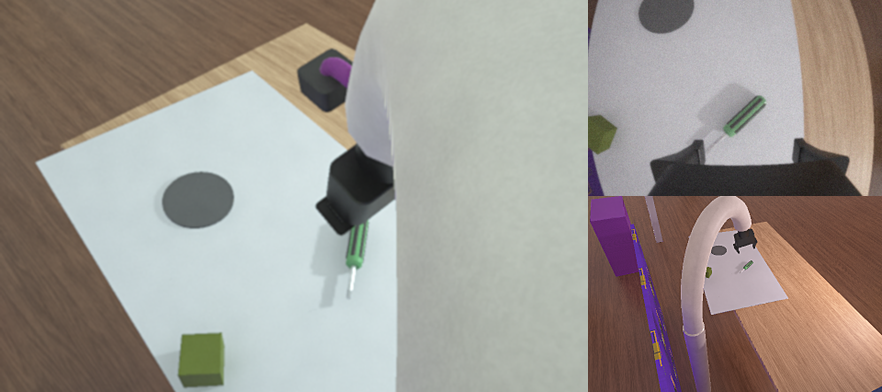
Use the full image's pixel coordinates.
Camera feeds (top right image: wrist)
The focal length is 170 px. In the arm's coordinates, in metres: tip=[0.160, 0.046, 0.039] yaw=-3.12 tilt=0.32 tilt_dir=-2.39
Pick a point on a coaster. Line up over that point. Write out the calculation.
Coaster: at (666, 9)
Going straight down, the gripper lands at: (728, 130)
Gap right in the image ≈ -0.101 m
Gap up in the image ≈ 0.195 m
Image right, in the arm's axes = (cos(yaw), sin(yaw)) = (cos(-3.12), sin(-3.12)) = (-1.000, -0.022)
Image up, in the arm's axes = (-sin(yaw), cos(yaw)) = (0.022, -1.000)
Move = gap right × image right + gap up × image up = -0.101 × (-1.000, -0.022) + 0.195 × (0.022, -1.000) = (0.105, -0.193) m
Goal = tip + move = (0.160, 0.046) + (0.105, -0.193) = (0.265, -0.147) m
Length of the move = √(0.105² + (-0.193)²) = 0.220 m
Lined up before the move (within 0.02 m)? 0.220 ≥ 0.02, so no
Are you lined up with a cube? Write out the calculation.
Cube: at (598, 134)
Going straight down, the gripper lands at: (728, 130)
Gap right in the image ≈ -0.193 m
Gap up in the image ≈ -0.001 m
Image right, in the arm's axes = (cos(yaw), sin(yaw)) = (cos(-3.12), sin(-3.12)) = (-1.000, -0.022)
Image up, in the arm's axes = (-sin(yaw), cos(yaw)) = (0.022, -1.000)
Move = gap right × image right + gap up × image up = -0.193 × (-1.000, -0.022) + (-0.001) × (0.022, -1.000) = (0.193, 0.005) m
Goal = tip + move = (0.160, 0.046) + (0.193, 0.005) = (0.353, 0.051) m
Length of the move = √(0.193² + 0.005²) = 0.193 m
Lined up (within 0.02 m)? 0.193 ≥ 0.02, so no
